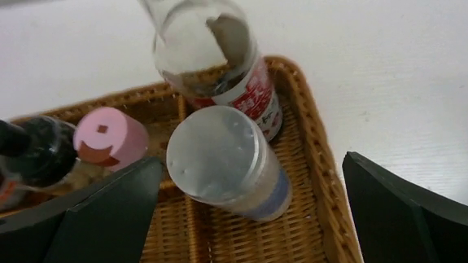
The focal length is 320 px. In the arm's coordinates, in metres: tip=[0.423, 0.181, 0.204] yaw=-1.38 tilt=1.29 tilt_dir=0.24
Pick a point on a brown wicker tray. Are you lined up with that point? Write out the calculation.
Brown wicker tray: at (210, 260)
Spot straight below the gripper: (283, 204)
Error right in the picture ≈ -0.073 m
Error up in the picture ≈ -0.042 m
Picture right, in the arm's axes = (cos(yaw), sin(yaw)) = (cos(-1.38), sin(-1.38)) = (0.190, -0.982)
Picture up, in the arm's axes = (-sin(yaw), cos(yaw)) = (0.982, 0.190)
Move = error right · picture right + error up · picture up = -0.073 · (0.190, -0.982) + (-0.042) · (0.982, 0.190) = (-0.055, 0.064) m
Goal = tip + move = (0.423, 0.181) + (-0.055, 0.064) = (0.368, 0.245) m
Length of the move = √((-0.055)² + 0.064²) = 0.084 m
Lined up (within 0.02 m)? 0.084 ≥ 0.02, so no
